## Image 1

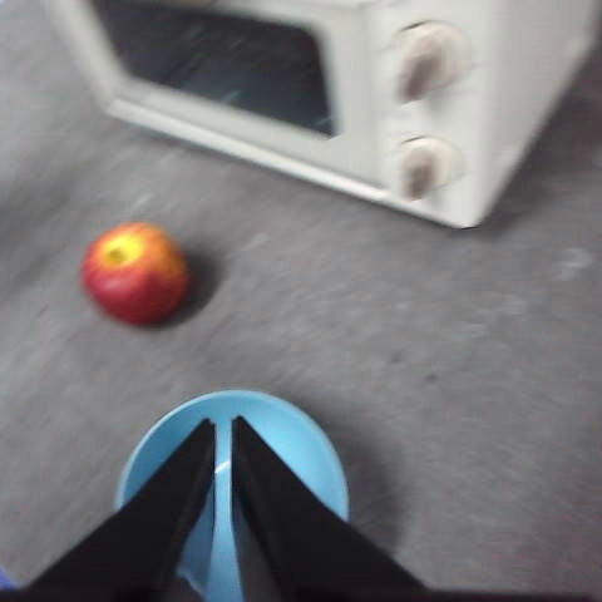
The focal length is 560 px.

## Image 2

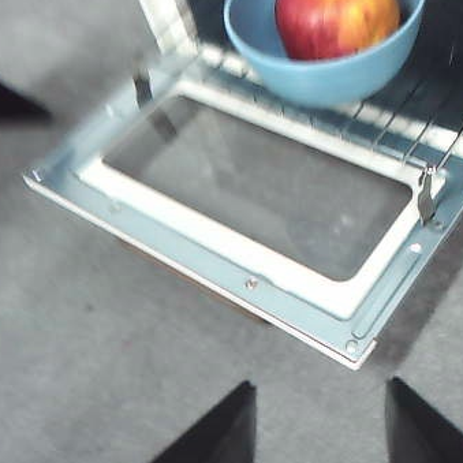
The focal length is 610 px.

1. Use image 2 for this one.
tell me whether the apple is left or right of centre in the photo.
right
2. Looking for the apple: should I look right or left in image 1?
left
